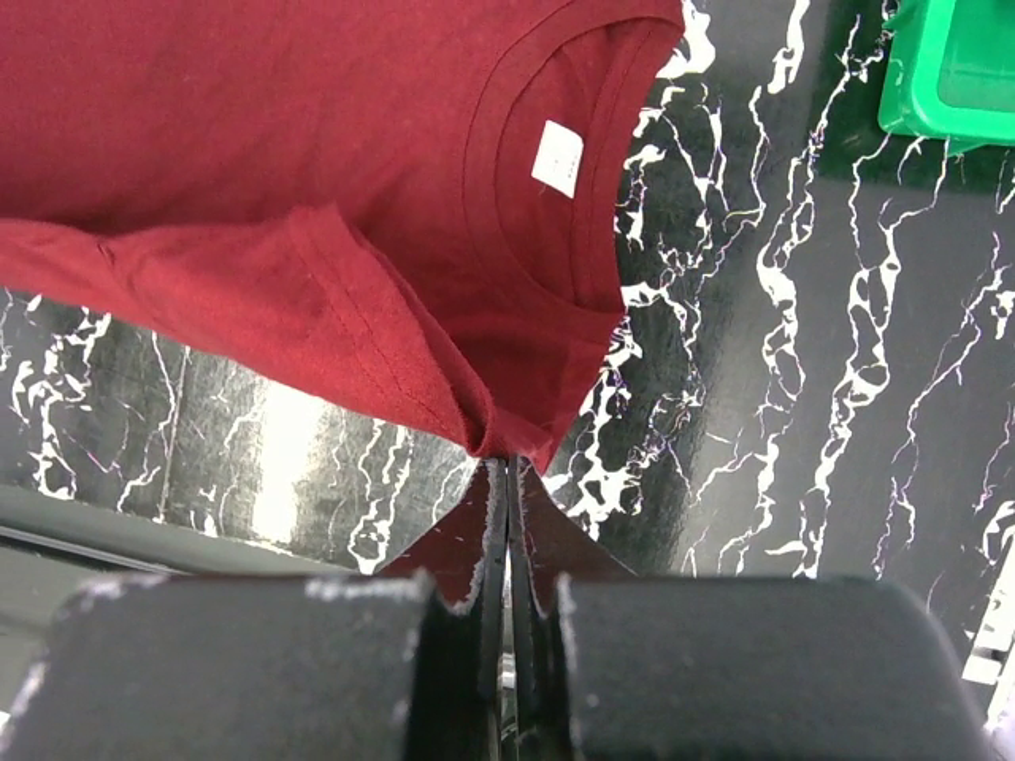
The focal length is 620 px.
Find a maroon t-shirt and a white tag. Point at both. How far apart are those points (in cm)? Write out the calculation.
Maroon t-shirt: pixel (287, 186), depth ≈ 35.6 cm
White tag: pixel (559, 157), depth ≈ 34.5 cm
Offset in the image plane ≈ 15.6 cm
Depth offset = 35.6 - 34.5 = 1.1 cm
Distance = √(offset in the image plane² + depth offset²) = √(15.6² + 1.1²) = 15.6 cm
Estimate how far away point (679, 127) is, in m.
0.344
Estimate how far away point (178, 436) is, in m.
0.391
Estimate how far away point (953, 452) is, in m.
0.362
